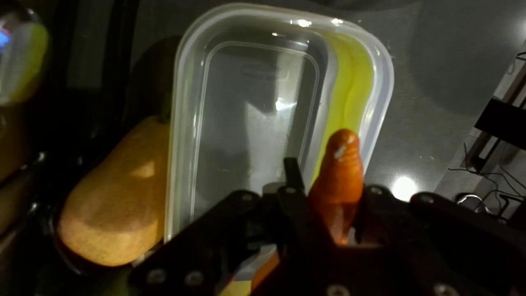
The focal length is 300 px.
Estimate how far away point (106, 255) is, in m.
0.183
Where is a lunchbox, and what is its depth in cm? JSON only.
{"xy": [355, 82], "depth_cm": 18.8}
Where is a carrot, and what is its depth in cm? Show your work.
Location: (339, 177)
Endpoints: (317, 178), (362, 193)
Size in pixels = sqrt((362 - 317)^2 + (193 - 178)^2) = 47 px
Actual size: about 2.0 cm
Distance = focal length * actual size / size in pixels = 300 * 2.0 / 47 = 12.8 cm
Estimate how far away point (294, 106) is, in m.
0.232
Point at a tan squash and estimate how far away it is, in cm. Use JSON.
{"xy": [119, 197], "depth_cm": 17.6}
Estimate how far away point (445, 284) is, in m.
0.071
